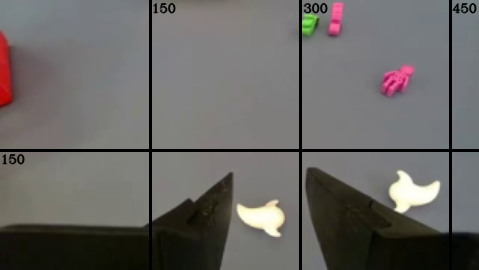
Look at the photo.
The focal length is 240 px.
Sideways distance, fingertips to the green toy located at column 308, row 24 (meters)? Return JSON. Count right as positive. {"right_m": 0.060}
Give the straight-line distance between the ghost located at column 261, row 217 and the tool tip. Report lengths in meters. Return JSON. {"result_m": 0.048}
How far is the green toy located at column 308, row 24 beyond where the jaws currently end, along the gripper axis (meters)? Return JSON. {"result_m": 0.182}
